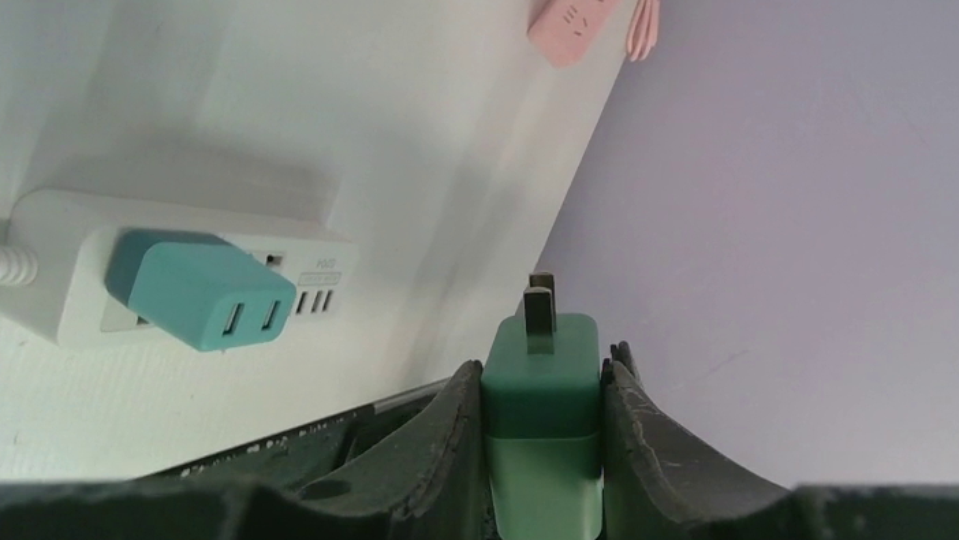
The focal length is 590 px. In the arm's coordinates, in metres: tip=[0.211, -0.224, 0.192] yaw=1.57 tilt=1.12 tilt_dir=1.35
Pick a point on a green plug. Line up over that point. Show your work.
Green plug: at (541, 369)
Going straight down, the gripper lands at: (33, 131)
Gap right in the image ≈ -0.008 m (measured parallel to the ground, though from here the point appears right of the landing spot)
Gap up in the image ≈ 0.022 m (measured parallel to the ground, though from here the point appears below the landing spot)
Image right, in the arm's axes = (cos(yaw), sin(yaw)) = (cos(1.57), sin(1.57)) = (0.001, 1.000)
Image up, in the arm's axes = (-sin(yaw), cos(yaw)) = (-1.000, 0.001)
Move = gap right × image right + gap up × image up = -0.008 × (0.001, 1.000) + 0.022 × (-1.000, 0.001) = (-0.022, -0.008) m
Goal = tip + move = (0.211, -0.224) + (-0.022, -0.008) = (0.189, -0.232) m
Length of the move = √((-0.022)² + (-0.008)²) = 0.023 m
Lined up already (within 0.02 m)? 0.023 ≥ 0.02, so no
